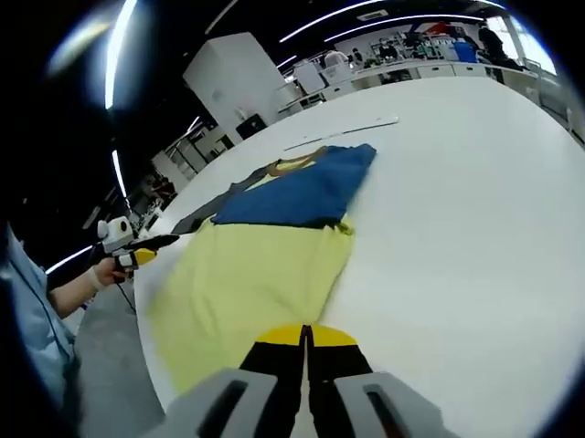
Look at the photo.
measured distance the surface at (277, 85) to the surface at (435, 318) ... 133.9 inches.
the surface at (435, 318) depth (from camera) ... 3.4 inches.
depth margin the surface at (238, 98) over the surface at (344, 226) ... 80.8 inches.
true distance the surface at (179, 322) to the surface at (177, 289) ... 3.0 inches.
